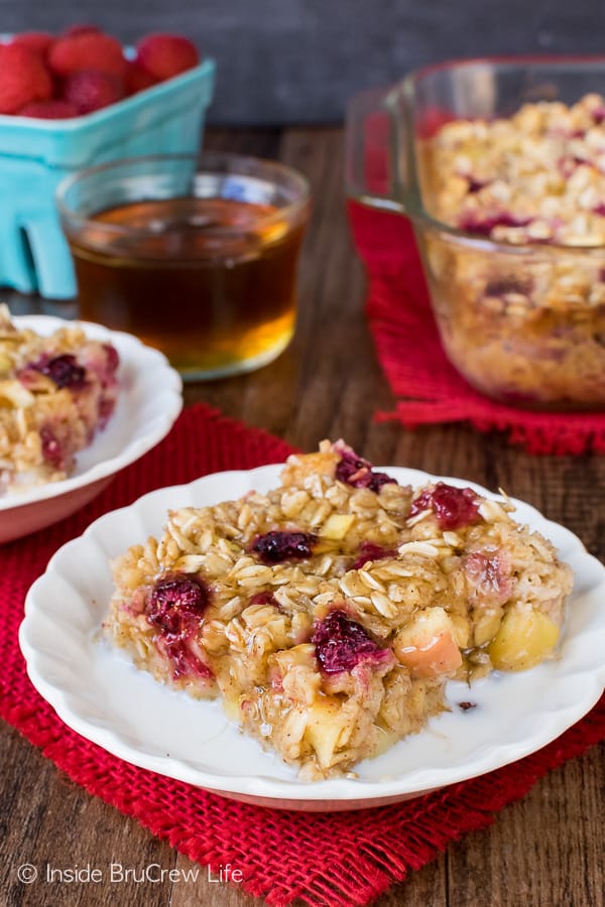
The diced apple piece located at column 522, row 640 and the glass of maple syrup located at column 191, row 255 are 21.6 centimeters apart.
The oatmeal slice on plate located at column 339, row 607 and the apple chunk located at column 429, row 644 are 2.2 centimeters apart.
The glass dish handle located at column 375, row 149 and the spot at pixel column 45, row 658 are 29.1 centimeters apart.
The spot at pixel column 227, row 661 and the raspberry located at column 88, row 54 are 31.4 centimeters apart.
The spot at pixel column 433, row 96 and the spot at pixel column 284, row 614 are 33.0 centimeters apart.
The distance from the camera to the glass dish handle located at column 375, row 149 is 66.2 centimeters.
